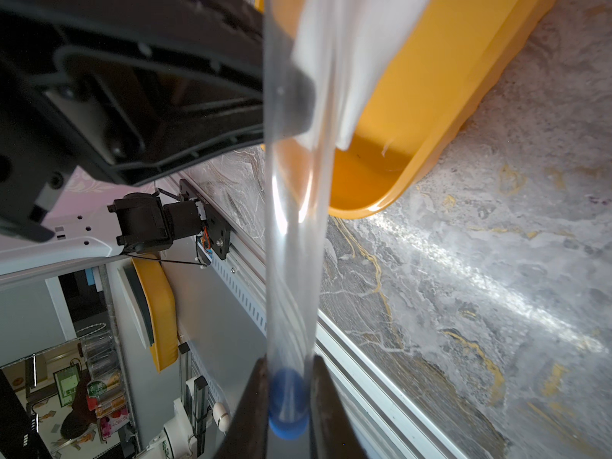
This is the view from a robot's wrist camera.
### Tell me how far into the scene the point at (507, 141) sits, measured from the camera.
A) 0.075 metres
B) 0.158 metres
B) 0.158 metres

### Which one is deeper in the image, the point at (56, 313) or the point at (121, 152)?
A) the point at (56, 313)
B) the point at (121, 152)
A) the point at (56, 313)

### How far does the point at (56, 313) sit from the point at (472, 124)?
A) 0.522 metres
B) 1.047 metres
B) 1.047 metres

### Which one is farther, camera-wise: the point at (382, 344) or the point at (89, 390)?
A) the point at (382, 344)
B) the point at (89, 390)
B) the point at (89, 390)

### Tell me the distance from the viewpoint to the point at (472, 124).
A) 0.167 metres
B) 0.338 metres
A) 0.167 metres

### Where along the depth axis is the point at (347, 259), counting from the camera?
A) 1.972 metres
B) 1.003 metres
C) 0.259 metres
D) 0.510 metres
C) 0.259 metres

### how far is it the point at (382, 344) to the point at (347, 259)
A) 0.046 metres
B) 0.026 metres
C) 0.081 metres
C) 0.081 metres

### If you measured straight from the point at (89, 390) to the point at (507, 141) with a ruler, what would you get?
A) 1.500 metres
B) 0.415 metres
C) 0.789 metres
A) 1.500 metres

